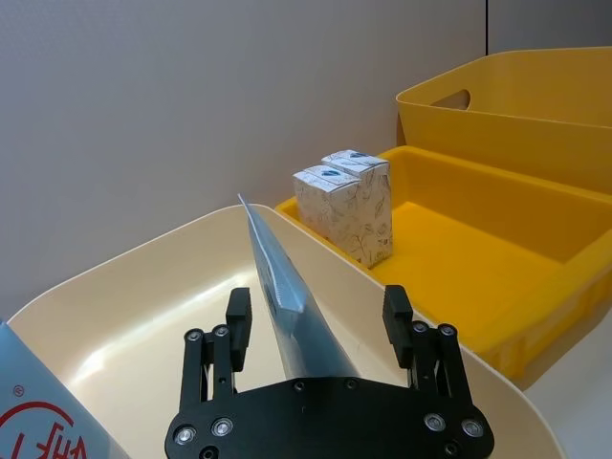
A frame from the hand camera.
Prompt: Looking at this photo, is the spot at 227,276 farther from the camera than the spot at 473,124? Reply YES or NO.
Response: YES

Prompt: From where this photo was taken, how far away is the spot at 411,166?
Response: 422 mm

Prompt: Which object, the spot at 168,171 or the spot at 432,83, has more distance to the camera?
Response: the spot at 432,83

